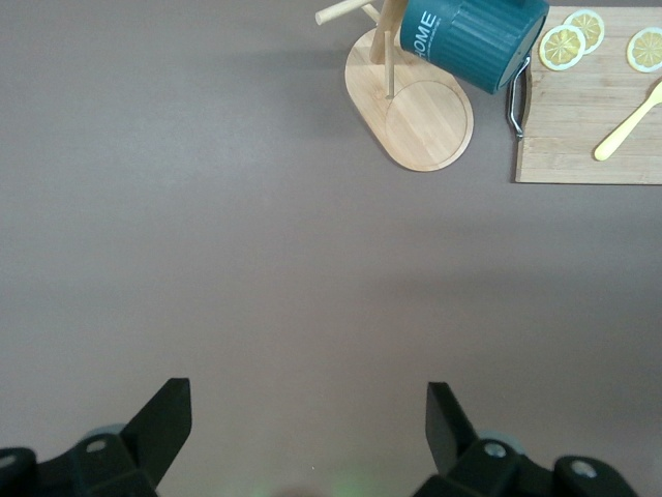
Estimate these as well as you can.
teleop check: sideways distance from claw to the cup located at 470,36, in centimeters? 11.9 centimetres right.
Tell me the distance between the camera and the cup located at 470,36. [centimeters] 32.0 centimetres.
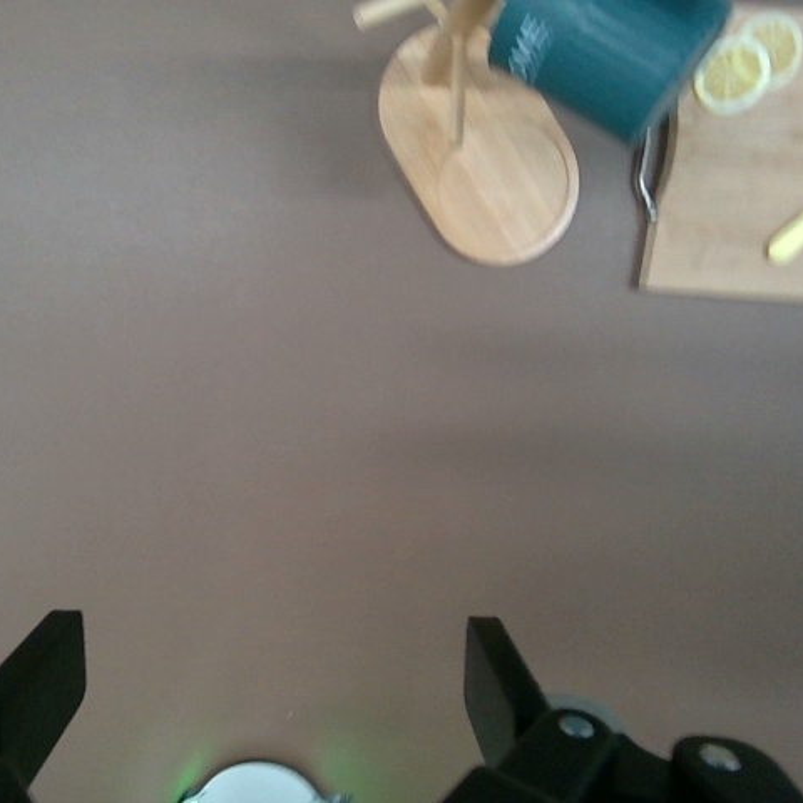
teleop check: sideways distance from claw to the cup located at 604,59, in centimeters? 15.7 centimetres right.
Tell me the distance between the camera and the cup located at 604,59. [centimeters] 32.7 centimetres.
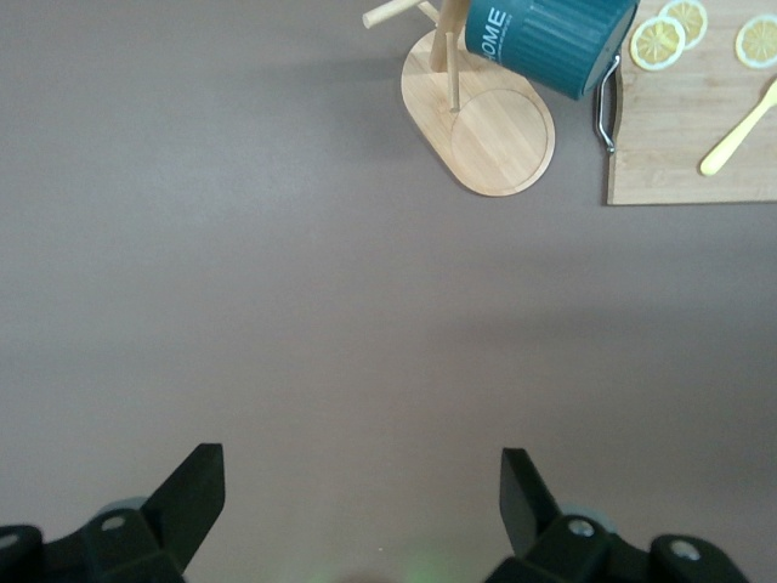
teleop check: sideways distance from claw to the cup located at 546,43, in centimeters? 11.6 centimetres right.
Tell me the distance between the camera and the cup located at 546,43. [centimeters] 32.0 centimetres.
